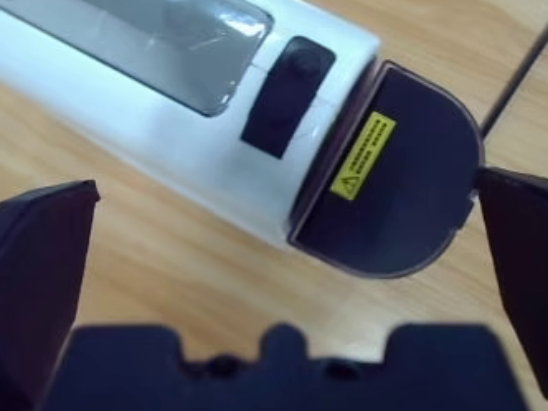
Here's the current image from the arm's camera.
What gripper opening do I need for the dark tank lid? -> approx. 6.7 centimeters
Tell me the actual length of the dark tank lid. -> approx. 10.1 centimeters
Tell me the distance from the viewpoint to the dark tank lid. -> approx. 24.1 centimeters
